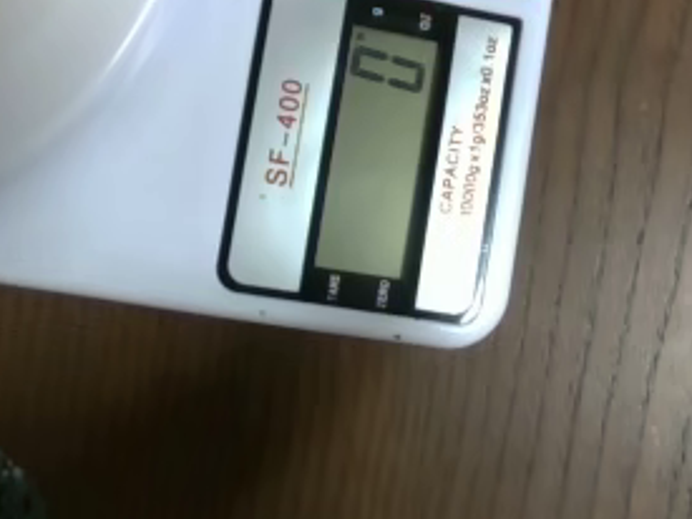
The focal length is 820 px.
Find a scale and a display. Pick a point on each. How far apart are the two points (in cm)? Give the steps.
Scale: at (205, 127), depth ≈ 16.7 cm
Display: at (388, 79), depth ≈ 17.5 cm
Offset in the image plane ≈ 3.9 cm
Depth offset = 17.5 - 16.7 = 0.8 cm
Distance = sqrt(offset in the image plane^2 + depth offset^2) = sqrt(3.9^2 + 0.8^2) = 4.0 cm
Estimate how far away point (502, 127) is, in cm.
18.0
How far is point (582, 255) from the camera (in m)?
0.195
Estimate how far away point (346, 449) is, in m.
0.187
